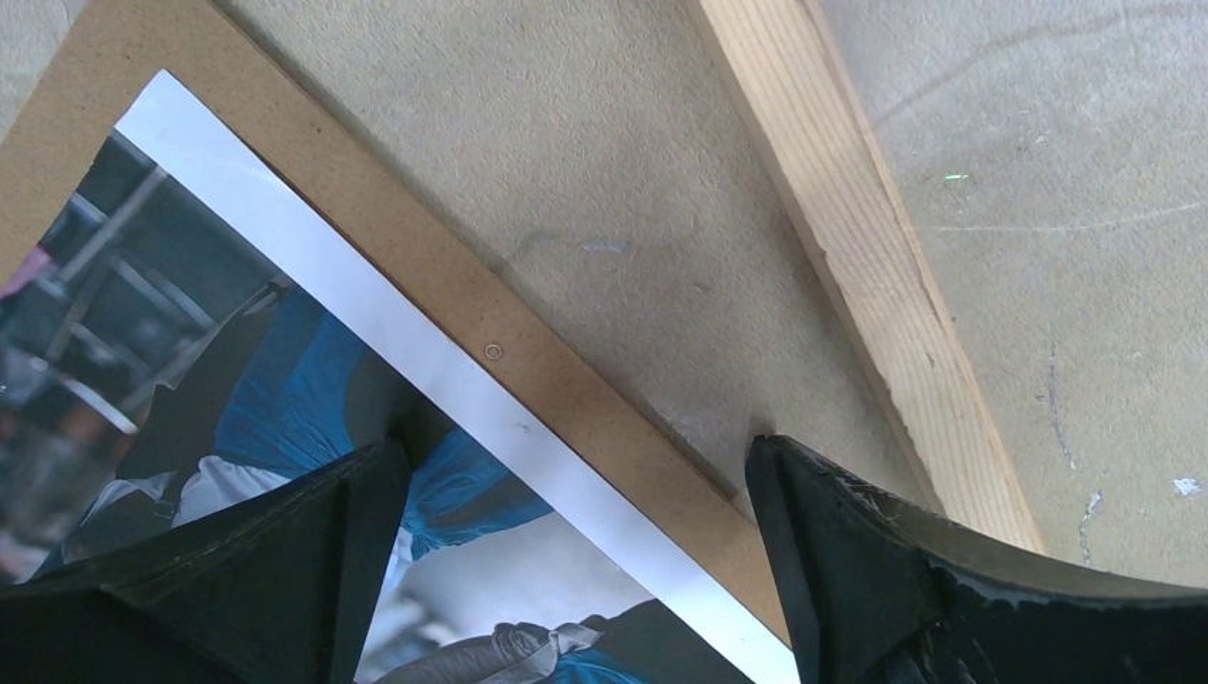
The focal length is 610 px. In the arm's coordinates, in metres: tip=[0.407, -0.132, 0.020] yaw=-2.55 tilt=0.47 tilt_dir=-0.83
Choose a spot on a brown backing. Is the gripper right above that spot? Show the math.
Brown backing: pixel (136, 36)
Spot straight below the gripper: (581, 450)
Error right in the image ≈ -0.085 m
Error up in the image ≈ 0.090 m
Image right, in the arm's axes = (cos(yaw), sin(yaw)) = (cos(-2.55), sin(-2.55)) = (-0.830, -0.558)
Image up, in the arm's axes = (-sin(yaw), cos(yaw)) = (0.558, -0.830)
Move = error right × image right + error up × image up = -0.085 × (-0.830, -0.558) + 0.090 × (0.558, -0.830) = (0.121, -0.027) m
Goal = tip + move = (0.407, -0.132) + (0.121, -0.027) = (0.528, -0.159) m
Distance to move = √(0.121² + (-0.027)²) = 0.124 m
Lined up (within 0.02 m)? 0.124 ≥ 0.02, so no
